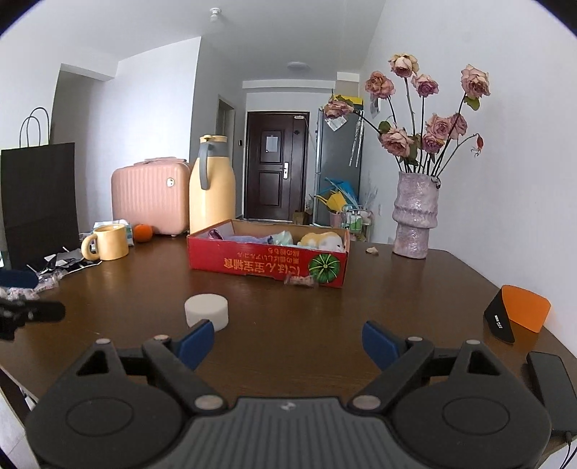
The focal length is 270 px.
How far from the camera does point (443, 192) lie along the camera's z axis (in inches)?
35.36

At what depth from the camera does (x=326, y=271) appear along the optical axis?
0.488 metres

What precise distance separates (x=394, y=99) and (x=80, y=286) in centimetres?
200.5

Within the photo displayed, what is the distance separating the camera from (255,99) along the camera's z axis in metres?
4.368

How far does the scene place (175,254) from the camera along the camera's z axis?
0.631m

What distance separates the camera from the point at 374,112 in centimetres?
216.6

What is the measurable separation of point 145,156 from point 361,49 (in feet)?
9.622

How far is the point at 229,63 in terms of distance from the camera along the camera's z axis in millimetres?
3177

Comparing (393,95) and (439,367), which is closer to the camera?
(439,367)

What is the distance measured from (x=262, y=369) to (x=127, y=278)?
0.372m

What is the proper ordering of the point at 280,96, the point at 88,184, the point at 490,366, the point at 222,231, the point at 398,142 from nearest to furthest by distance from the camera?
the point at 490,366, the point at 398,142, the point at 222,231, the point at 88,184, the point at 280,96

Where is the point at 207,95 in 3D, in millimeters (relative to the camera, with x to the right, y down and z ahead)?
(-1052, -2121, 2854)

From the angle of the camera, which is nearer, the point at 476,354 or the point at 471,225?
the point at 476,354

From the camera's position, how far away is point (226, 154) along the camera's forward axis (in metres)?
0.713

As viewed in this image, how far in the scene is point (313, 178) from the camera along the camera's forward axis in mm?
4733

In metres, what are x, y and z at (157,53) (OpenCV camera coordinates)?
(-1.666, -2.621, 2.318)

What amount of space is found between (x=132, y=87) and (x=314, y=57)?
2.483 metres

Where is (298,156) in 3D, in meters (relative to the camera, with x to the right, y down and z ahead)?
(0.166, -1.912, 4.640)

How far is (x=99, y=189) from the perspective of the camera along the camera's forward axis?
9.727 feet

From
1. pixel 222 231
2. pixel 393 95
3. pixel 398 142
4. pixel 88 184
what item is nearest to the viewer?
pixel 398 142

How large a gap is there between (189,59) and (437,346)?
11.483 feet

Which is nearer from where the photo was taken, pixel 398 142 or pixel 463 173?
pixel 398 142

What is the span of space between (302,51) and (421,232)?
3407 millimetres
